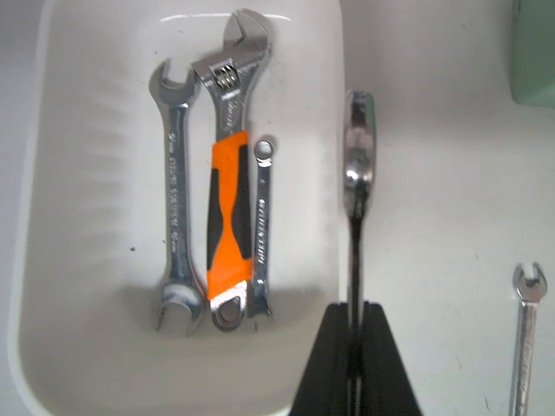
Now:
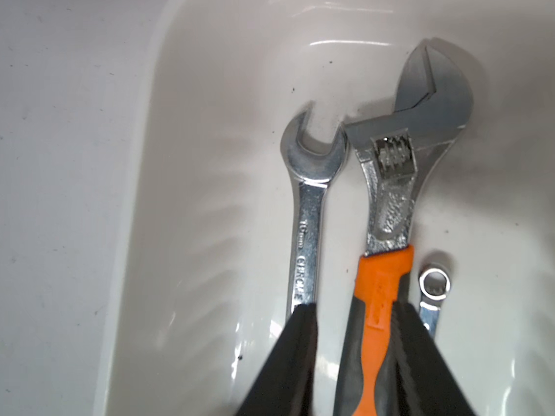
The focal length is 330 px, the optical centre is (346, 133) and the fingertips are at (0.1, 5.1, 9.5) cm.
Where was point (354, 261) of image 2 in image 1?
[210, 151]
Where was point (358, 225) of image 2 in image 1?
[211, 129]
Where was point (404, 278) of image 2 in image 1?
[243, 149]
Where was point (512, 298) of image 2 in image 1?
[312, 150]
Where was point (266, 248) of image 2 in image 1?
[144, 165]
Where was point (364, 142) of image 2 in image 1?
[206, 70]
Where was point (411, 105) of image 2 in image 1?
[232, 45]
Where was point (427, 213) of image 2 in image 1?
[255, 113]
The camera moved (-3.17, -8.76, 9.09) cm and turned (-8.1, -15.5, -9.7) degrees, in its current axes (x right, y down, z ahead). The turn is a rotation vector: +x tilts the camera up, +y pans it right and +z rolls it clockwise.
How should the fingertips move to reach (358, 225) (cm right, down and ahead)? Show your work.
Match in image 1: (211, 129)
Lens distortion: small
Corrected for the turn = (211, 129) rotated by (8.1, 15.5, 9.7) degrees = (312, 69)
Shift in y = 69 - 225 = -156 px
Pixels from centre = 69 - 133 = -64 px
Depth = (focal length × move down - pixels from centre × move ahead) / shift = (330 × (-8.76) - (-64) × 9.09) / (-156) = (-2890.8 - (-581.76)) / (-156) = -2309.04 / (-156) = 14.8 cm
Right of the camera ≈ 0.5 cm
Down from the camera ≈ 3.9 cm
Offset = (right, down, depth) - fingertips = (0.5, 3.9, 14.8) - (0.1, 5.1, 9.5) = (0.4, -1.2, 5.3) cm
If I closed now, would that point be between the fingertips? no
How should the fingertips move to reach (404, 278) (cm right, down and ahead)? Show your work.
Match in image 1: (243, 149)
Lens distortion: small
Corrected for the turn = (243, 149) rotated by (8.1, 15.5, 9.7) degrees = (338, 93)
Shift in y = 93 - 278 = -185 px
Pixels from centre = 93 - 133 = -40 px
Depth = (focal length × move down - pixels from centre × move ahead) / shift = (330 × (-8.76) - (-40) × 9.09) / (-185) = (-2890.8 - (-363.6)) / (-185) = -2527.2 / (-185) = 13.7 cm
Right of the camera ≈ 2.4 cm
Down from the camera ≈ 5.6 cm
Offset = (right, down, depth) - fingertips = (2.4, 5.6, 13.7) - (0.1, 5.1, 9.5) = (2.3, 0.5, 4.2) cm
If I closed now, would that point be between the fingertips? no
